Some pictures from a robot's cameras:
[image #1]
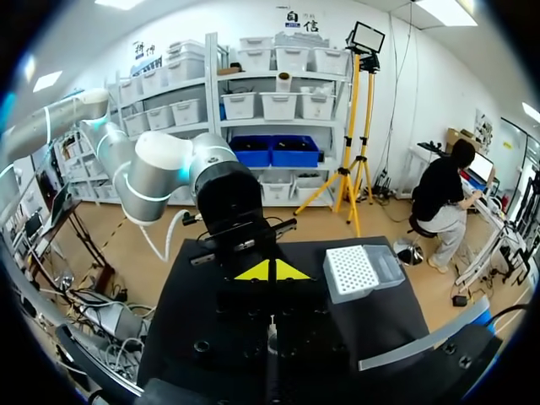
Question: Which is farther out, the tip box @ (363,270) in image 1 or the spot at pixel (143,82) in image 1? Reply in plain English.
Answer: The spot at pixel (143,82) in image 1 is further away.

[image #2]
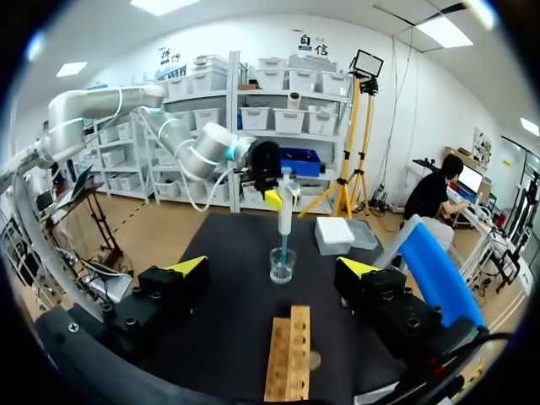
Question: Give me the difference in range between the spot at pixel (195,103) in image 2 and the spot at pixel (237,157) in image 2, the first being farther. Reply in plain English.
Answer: The spot at pixel (195,103) in image 2 sits 1.47 m further back.

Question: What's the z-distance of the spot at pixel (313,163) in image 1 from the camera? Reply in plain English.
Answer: The spot at pixel (313,163) in image 1 sits about 1.52 m away.

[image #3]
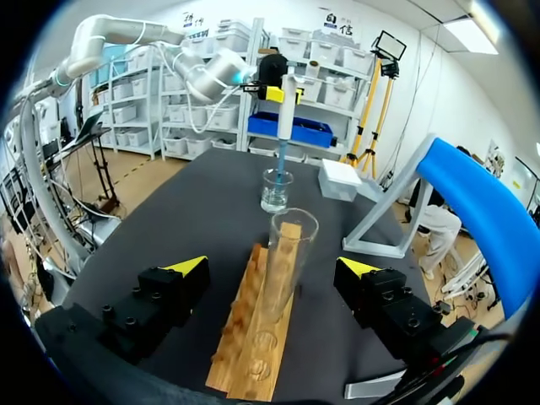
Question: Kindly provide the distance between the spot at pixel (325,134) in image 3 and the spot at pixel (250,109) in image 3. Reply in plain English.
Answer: ~0.81 m

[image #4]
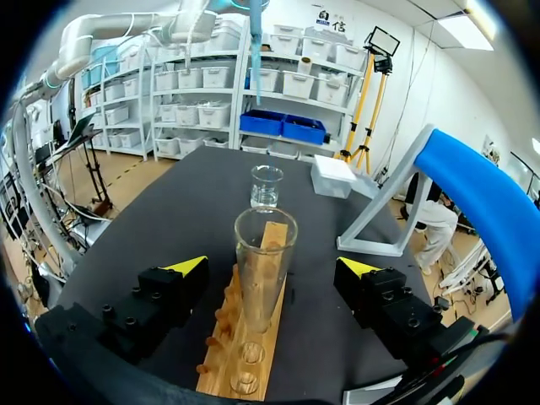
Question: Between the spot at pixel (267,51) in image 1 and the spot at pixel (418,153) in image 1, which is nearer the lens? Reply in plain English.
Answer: That's the spot at pixel (267,51) in image 1.

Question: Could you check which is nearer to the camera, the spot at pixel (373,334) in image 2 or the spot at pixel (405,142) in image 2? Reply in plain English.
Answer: The spot at pixel (373,334) in image 2 is nearer.

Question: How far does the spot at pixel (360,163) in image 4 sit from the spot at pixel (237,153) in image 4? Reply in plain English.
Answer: The distance is about 1.61 m.

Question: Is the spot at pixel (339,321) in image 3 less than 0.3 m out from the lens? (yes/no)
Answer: yes

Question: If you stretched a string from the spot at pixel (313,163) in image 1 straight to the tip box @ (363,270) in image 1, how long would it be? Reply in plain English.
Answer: It comes to 1.27 m.

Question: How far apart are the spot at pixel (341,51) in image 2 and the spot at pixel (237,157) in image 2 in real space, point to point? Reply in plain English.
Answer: It's about 2.24 m.

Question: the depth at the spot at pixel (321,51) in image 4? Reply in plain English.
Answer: It's roughly 1.20 m from the lens.

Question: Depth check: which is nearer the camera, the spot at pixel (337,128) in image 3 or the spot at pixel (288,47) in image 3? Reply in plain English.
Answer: That would be the spot at pixel (288,47) in image 3.

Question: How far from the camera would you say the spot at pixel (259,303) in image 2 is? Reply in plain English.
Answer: The camera is 0.38 m from the spot at pixel (259,303) in image 2.

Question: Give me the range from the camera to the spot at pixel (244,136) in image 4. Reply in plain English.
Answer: 2.04 m.

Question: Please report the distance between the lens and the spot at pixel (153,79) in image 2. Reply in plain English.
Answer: Approximately 1.79 m.

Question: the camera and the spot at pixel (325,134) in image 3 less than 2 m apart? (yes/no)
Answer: yes

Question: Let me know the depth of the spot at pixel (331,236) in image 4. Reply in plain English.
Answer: Roughly 0.34 m.

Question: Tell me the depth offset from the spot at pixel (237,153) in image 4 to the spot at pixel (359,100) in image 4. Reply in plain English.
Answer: I'd say 0.70 m.

